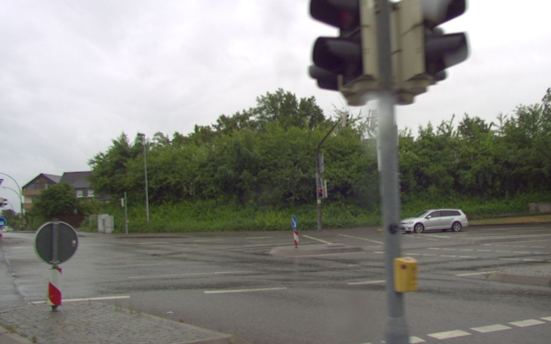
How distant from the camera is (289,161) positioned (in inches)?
1495

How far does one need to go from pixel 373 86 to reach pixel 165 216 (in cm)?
4097

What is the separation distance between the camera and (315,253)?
1752 cm

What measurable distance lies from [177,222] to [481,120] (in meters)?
30.7

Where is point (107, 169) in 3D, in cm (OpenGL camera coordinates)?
(-1634, 11, -4991)

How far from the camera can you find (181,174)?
43.5m

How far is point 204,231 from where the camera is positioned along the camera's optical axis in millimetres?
37669

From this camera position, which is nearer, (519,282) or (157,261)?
(519,282)

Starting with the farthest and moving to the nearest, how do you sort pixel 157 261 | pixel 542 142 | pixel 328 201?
pixel 328 201 > pixel 542 142 > pixel 157 261

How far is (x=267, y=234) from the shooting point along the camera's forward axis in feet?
107

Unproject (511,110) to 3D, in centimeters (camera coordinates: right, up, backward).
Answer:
(2093, 542, -4088)

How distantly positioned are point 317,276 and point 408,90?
913cm

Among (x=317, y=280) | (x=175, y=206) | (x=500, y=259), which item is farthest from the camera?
(x=175, y=206)

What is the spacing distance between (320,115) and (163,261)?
39.7 metres

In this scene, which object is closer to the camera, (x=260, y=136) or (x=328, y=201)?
(x=328, y=201)

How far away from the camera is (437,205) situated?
125ft

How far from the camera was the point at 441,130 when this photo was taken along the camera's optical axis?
1617 inches

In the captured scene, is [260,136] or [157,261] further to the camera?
[260,136]

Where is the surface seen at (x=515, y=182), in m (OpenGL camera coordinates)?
(21.58, -0.86, -40.99)

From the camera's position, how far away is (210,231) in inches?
1469

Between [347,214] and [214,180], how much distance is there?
11.9 meters

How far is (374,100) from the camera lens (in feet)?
9.45

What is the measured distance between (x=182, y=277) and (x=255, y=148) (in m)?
28.2
